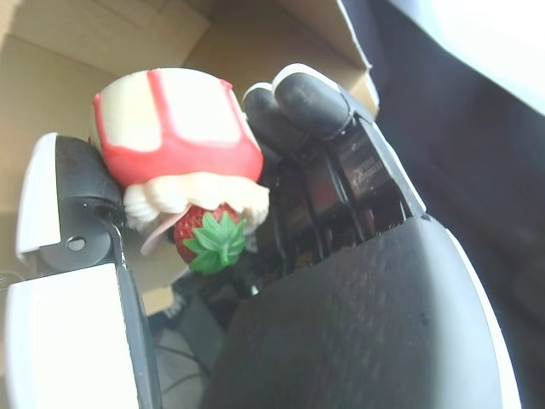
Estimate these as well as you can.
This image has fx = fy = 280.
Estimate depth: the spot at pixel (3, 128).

Approximately 22.3 cm.

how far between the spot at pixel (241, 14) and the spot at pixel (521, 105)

I'd say 32.3 cm.

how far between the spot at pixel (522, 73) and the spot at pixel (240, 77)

roughly 29.4 cm

